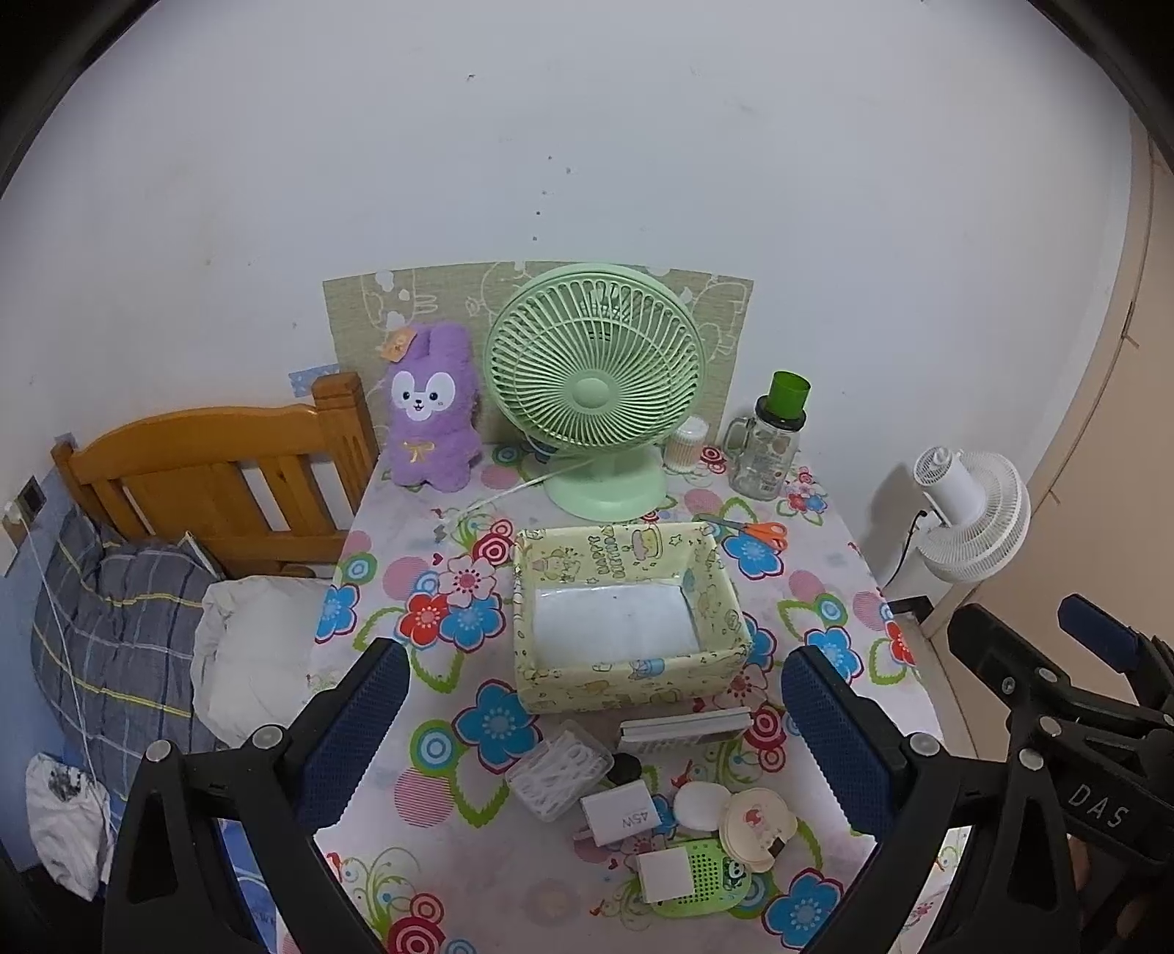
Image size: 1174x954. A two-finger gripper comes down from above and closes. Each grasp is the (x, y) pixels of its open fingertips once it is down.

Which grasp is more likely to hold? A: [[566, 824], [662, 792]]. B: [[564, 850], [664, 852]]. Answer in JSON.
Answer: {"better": "A", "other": "slips"}

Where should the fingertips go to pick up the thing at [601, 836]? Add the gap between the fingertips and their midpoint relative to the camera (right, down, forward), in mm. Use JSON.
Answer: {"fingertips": [[567, 818], [664, 798]], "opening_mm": 87, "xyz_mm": [21, 255, 329]}

